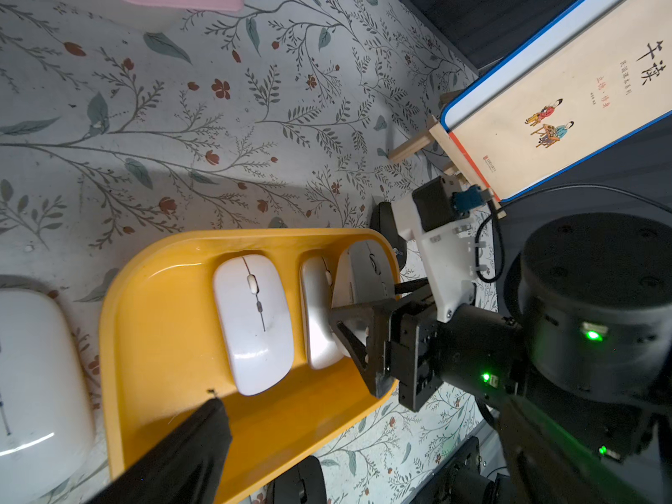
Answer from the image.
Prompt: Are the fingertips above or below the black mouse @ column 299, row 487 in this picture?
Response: above

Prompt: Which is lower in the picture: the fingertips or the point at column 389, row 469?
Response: the point at column 389, row 469

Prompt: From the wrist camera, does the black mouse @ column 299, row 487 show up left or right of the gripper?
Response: left

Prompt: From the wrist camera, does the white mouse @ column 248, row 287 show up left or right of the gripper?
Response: left

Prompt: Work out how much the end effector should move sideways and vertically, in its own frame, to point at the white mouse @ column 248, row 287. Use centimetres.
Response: left by 9.1 cm / down by 4.0 cm

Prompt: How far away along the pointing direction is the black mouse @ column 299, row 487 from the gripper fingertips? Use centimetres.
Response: 7.7 cm

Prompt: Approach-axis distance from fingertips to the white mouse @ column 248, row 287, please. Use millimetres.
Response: 130 mm

